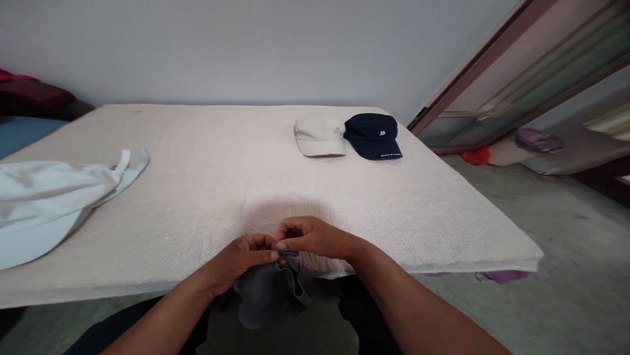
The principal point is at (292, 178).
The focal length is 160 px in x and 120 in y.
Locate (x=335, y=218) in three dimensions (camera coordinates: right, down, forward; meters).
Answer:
(0.095, 0.119, 0.345)

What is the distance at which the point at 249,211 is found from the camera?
348mm

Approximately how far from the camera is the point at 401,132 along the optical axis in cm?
60.8

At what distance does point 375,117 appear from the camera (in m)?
0.528

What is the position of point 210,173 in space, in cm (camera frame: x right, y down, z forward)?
(-22.2, -1.9, 42.5)

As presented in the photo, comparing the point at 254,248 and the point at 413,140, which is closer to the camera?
the point at 254,248

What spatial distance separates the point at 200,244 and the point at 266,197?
17.4 centimetres

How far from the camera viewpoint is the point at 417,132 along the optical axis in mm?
994

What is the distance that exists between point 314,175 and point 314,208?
126 mm

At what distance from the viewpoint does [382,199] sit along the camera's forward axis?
0.386 m

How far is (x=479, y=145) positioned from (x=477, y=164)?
0.574ft

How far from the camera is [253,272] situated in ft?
0.696

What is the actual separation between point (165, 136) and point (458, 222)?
0.877m

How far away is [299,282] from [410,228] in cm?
27.2

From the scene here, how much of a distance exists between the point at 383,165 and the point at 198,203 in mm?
524

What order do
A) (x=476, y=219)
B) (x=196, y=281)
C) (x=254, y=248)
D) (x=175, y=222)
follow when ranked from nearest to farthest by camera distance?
(x=196, y=281)
(x=254, y=248)
(x=175, y=222)
(x=476, y=219)

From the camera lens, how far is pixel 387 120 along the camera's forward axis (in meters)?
0.517

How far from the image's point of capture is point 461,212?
37.1 centimetres

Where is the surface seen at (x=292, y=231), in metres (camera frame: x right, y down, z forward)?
(0.001, 0.115, 0.254)

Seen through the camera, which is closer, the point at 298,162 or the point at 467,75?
the point at 298,162

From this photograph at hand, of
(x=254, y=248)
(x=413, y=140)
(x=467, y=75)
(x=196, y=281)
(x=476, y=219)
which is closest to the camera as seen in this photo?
(x=196, y=281)

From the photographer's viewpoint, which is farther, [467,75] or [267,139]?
[467,75]

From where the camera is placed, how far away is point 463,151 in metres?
1.159
